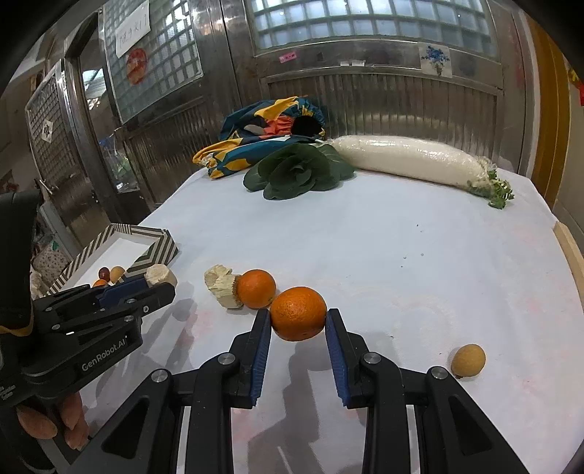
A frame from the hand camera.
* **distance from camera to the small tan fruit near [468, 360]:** 10 centimeters.
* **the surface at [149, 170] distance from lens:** 89 centimeters.
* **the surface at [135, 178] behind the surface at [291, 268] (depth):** 74 centimeters.
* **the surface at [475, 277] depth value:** 17 centimeters.
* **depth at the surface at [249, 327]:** 18 centimeters.
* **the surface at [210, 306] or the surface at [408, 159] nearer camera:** The surface at [210, 306].
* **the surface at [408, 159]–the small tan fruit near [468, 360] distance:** 31 centimeters.
